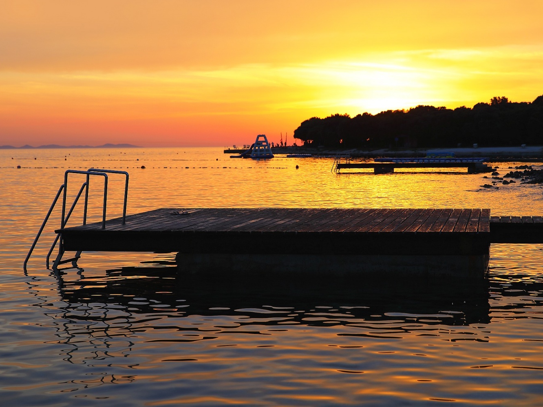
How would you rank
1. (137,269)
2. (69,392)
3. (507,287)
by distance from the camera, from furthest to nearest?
(137,269)
(507,287)
(69,392)

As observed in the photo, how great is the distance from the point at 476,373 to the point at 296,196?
3042cm

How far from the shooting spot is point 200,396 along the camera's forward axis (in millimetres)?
6233

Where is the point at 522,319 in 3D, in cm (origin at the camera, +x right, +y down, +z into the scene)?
(379, 175, 937)

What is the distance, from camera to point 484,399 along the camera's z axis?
6.08m

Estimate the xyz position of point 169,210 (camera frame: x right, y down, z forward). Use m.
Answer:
(-2.74, 0.19, 16.49)

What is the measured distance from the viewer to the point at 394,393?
6.32 meters

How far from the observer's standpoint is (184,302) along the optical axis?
35.4 feet

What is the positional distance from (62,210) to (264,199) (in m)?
21.9

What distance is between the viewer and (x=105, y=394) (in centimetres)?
635

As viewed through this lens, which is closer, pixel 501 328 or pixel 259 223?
pixel 501 328

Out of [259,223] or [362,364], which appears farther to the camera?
[259,223]

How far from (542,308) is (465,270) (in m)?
1.99

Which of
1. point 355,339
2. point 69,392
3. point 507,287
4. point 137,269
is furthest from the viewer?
point 137,269

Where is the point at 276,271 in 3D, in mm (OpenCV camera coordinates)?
(102, 1363, 12424)

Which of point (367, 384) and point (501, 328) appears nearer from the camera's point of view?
point (367, 384)

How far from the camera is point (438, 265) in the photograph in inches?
467

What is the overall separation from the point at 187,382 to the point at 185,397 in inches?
17.0

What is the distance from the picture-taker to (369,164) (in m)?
71.9

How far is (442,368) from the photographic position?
7.09m

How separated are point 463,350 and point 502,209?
1966cm

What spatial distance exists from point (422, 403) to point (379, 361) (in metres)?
1.34

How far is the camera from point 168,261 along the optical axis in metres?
15.1
